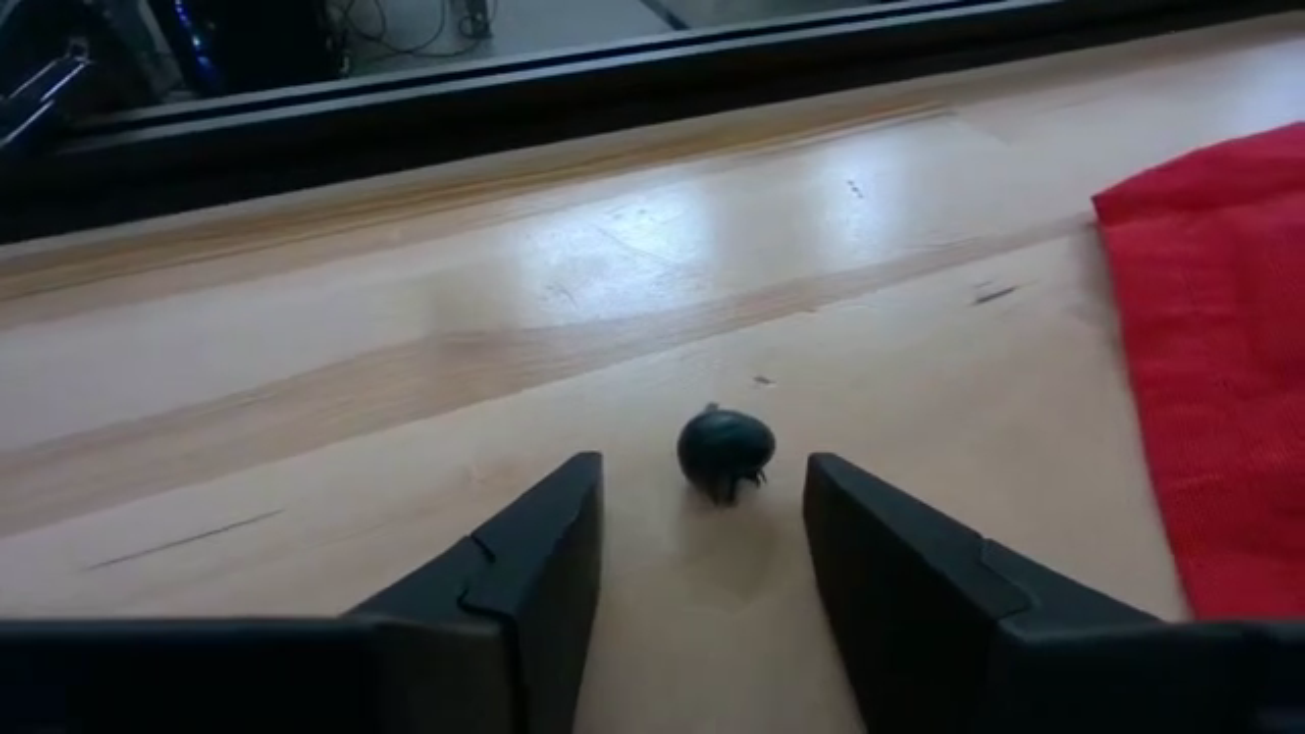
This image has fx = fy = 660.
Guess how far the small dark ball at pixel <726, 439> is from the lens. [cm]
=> 10.8cm
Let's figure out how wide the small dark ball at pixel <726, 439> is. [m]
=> 0.016m
